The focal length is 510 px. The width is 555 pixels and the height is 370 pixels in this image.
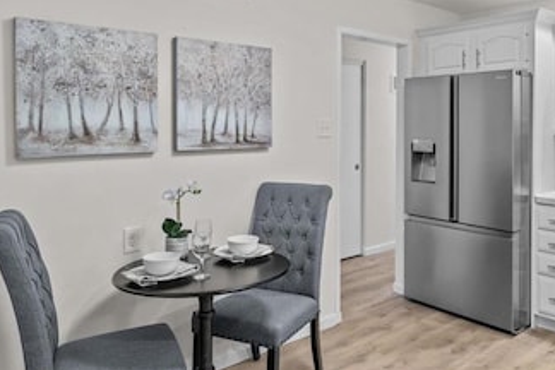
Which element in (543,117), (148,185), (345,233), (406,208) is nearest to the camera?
(148,185)

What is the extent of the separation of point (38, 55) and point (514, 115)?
9.16 ft

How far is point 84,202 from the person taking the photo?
2641 mm

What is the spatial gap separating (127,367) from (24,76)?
1302 millimetres

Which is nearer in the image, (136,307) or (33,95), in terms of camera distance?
(33,95)

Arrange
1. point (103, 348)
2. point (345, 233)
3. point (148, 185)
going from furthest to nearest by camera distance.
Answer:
point (345, 233) → point (148, 185) → point (103, 348)

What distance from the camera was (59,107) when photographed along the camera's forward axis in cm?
249

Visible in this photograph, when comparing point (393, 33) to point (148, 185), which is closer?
point (148, 185)

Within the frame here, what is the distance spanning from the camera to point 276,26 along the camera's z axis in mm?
3226

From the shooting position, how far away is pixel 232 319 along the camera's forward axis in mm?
2678

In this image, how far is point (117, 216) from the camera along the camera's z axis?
9.00 ft

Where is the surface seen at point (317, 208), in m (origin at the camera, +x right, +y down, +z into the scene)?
(0.25, 0.12, 2.99)

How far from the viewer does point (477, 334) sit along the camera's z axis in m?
3.50

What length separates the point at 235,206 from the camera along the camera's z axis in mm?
3177

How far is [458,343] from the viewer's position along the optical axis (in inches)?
133

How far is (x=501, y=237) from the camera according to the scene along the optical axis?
3.44 metres

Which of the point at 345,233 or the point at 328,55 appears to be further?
the point at 345,233

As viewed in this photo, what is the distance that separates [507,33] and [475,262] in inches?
66.4

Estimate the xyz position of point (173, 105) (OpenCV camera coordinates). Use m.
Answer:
(-0.54, -0.44, 2.85)

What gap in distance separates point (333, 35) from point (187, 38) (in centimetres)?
114

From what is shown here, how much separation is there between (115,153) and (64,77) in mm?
427

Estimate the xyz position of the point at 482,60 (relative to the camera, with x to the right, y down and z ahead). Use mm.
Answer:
(1552, -939, 3640)

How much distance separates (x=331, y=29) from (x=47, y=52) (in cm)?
184
